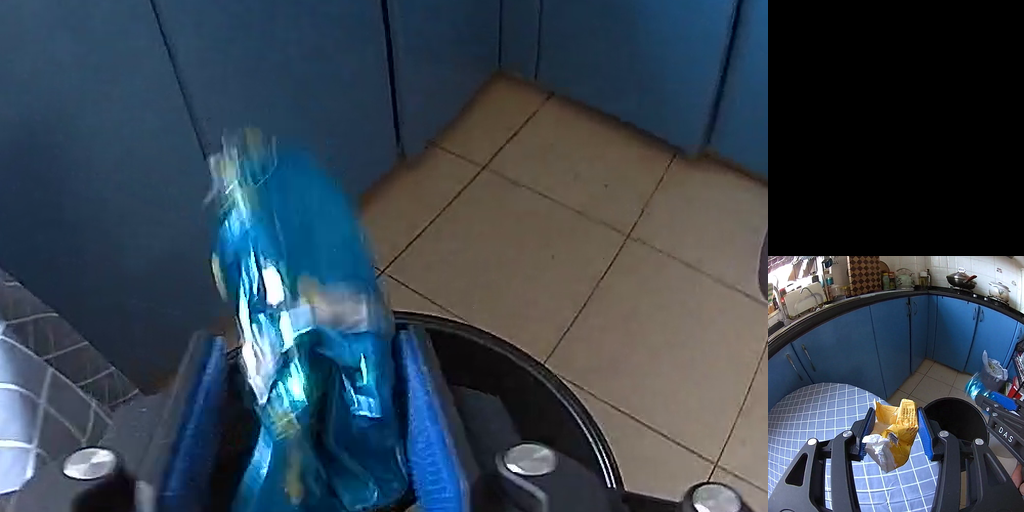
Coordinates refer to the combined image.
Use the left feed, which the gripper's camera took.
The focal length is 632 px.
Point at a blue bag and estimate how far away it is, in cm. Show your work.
Pixel: (310, 360)
Endpoints: (240, 340), (393, 336)
Size in pixels = sqrt((393 - 240)^2 + (340 - 336)^2) = 153 px
Physical size: about 2.8 cm
Depth = focal length * physical size / size in pixels = 632 * 2.8 / 153 = 11.6 cm
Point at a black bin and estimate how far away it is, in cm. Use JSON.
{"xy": [566, 432], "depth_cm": 25.3}
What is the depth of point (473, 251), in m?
1.000
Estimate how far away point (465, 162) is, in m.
1.151
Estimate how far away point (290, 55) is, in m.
0.810
